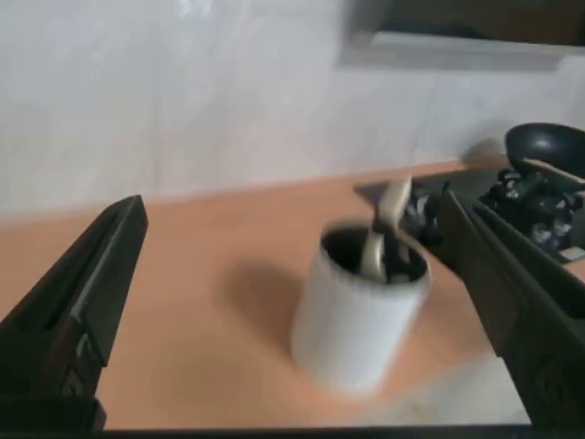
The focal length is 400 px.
> Straight-line distance, the spot at pixel (176, 71) to the spot at pixel (224, 190)?
A) 30.7 centimeters
B) 19.4 centimeters
C) 76.1 centimeters
D) 48.3 centimeters
A)
> what depth is the spot at pixel (494, 115) at
A) 136.8 centimeters
B) 323.8 centimeters
C) 498.3 centimeters
D) 210.5 centimeters
A)
> how about the spot at pixel (561, 204), is it farther than 46 centimeters from the camera
A) No
B) Yes
B)
> Looking at this photo, what's the depth of the spot at pixel (443, 340)?
A) 35.9 centimeters
B) 69.1 centimeters
C) 18.6 centimeters
D) 9.7 centimeters
B)
